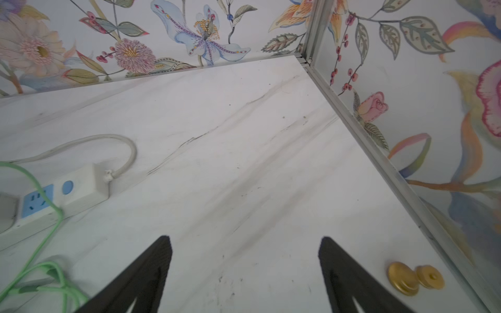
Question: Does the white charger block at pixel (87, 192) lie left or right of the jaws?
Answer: Left

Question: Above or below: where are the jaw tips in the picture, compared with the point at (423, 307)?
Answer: Above

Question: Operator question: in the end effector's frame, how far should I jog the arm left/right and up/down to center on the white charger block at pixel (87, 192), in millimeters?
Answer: Left 214mm, down 67mm

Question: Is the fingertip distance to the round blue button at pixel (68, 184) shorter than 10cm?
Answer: No

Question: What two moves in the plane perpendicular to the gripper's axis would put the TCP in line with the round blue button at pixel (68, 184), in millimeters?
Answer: Left 247mm, down 61mm

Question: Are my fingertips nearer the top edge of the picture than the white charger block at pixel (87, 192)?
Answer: No

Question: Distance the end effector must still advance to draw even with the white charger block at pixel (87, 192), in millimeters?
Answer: 123mm

